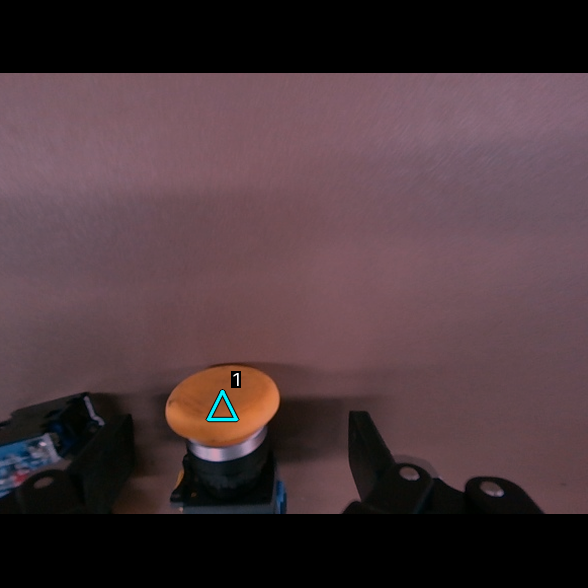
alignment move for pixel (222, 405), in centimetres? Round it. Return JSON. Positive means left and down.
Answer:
{"left_cm": 0, "down_cm": -2}
